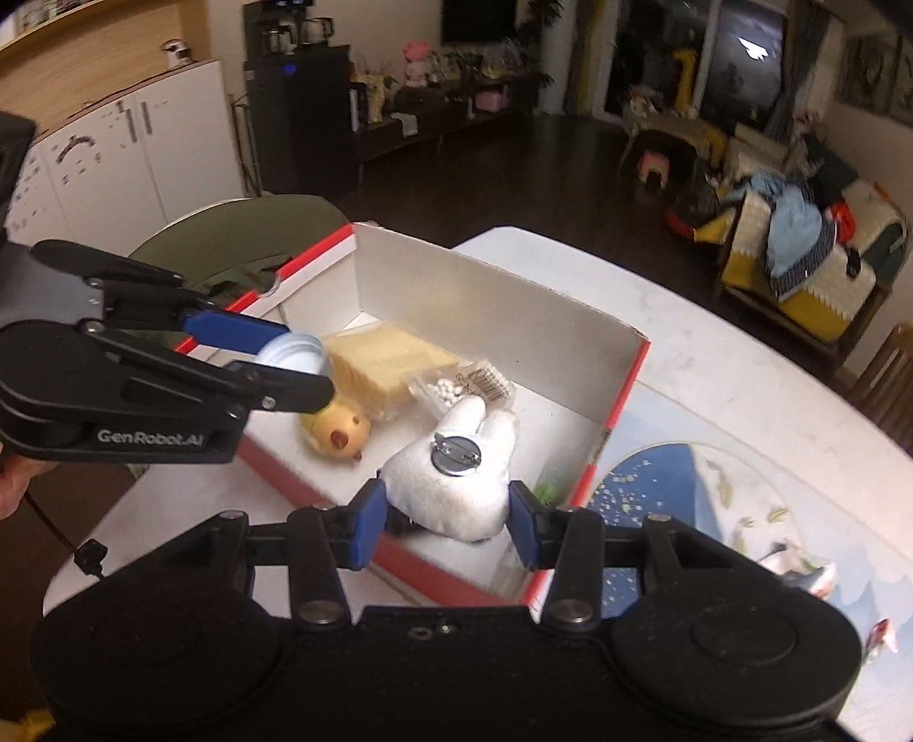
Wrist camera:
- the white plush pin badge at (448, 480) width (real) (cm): 4
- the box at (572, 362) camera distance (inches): 13
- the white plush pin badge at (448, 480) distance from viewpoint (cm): 14
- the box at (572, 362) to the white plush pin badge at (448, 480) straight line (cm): 23
